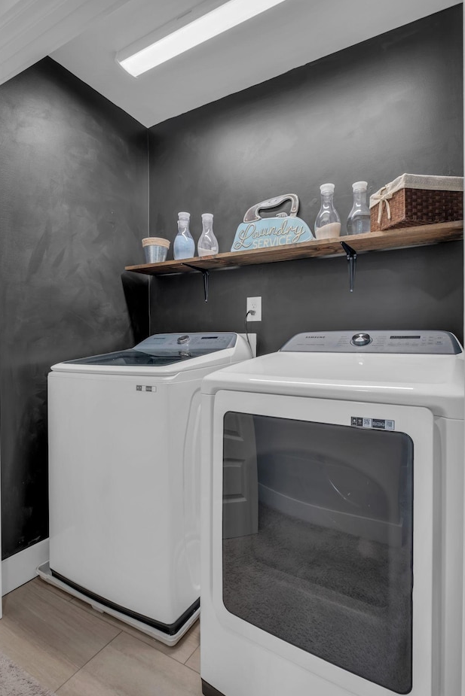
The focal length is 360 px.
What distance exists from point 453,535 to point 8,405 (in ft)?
5.50

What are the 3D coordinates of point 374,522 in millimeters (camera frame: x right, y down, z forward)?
(334, 413, 843)

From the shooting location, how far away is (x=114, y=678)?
3.81 feet

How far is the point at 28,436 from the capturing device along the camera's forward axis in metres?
1.66

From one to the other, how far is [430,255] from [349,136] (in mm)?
720

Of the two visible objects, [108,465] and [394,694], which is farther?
[108,465]

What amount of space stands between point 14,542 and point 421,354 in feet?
6.22

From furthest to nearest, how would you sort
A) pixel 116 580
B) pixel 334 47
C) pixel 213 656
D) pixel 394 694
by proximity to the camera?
1. pixel 334 47
2. pixel 116 580
3. pixel 213 656
4. pixel 394 694

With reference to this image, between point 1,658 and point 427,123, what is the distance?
104 inches

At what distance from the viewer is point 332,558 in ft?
2.96

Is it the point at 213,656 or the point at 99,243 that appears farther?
the point at 99,243

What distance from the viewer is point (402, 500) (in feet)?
2.63

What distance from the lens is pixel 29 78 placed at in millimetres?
1650

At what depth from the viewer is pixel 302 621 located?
935 mm

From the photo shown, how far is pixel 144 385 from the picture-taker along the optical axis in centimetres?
130

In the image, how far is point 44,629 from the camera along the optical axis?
135cm

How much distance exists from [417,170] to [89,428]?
1785mm

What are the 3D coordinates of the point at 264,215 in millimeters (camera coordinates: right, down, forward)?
(171, -718, 1929)

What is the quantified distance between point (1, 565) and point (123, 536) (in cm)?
56

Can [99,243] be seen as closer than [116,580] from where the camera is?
No

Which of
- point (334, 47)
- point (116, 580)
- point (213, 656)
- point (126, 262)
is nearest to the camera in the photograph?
point (213, 656)

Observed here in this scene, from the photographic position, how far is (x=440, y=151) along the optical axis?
1532mm

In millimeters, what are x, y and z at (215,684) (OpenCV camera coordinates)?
(-49, 994, 1056)
